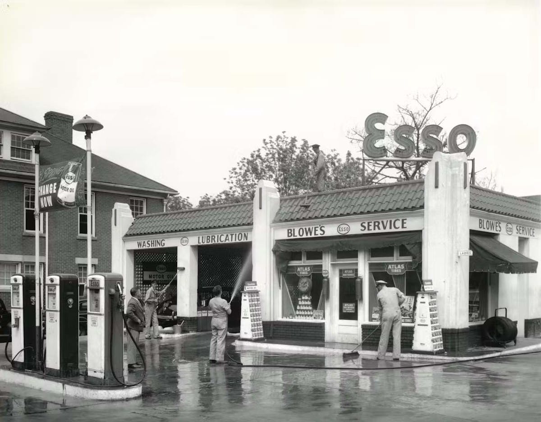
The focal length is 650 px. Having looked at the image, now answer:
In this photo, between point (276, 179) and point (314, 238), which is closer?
point (314, 238)

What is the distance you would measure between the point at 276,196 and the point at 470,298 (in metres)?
6.14

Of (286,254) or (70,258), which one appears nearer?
(286,254)

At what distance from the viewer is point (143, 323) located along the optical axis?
1310cm

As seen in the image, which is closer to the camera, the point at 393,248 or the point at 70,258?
the point at 393,248

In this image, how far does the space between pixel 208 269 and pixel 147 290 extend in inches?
92.0

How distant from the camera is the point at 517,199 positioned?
732 inches

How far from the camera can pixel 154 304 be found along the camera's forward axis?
19.7 meters

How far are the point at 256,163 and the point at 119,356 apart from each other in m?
37.6

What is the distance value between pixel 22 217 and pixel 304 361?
18679 mm

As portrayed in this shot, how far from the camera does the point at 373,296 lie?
16641 millimetres

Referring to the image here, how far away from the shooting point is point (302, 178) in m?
45.2

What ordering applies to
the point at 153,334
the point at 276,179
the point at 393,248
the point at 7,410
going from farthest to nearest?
the point at 276,179
the point at 153,334
the point at 393,248
the point at 7,410

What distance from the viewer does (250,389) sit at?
10609 mm

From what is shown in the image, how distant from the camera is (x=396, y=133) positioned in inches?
769

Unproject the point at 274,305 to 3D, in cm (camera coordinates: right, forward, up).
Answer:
(11, 1858, -272)

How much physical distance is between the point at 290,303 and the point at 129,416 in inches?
402

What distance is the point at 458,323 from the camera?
48.7 ft

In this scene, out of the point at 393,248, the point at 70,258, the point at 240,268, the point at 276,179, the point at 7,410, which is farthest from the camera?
the point at 276,179

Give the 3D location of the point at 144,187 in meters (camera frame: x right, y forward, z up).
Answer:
(-6.40, 32.91, 1.18)

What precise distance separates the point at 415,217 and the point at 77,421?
9.79 m

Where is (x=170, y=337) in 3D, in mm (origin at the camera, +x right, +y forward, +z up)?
(-3142, 20297, -3961)

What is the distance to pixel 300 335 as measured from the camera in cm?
1795
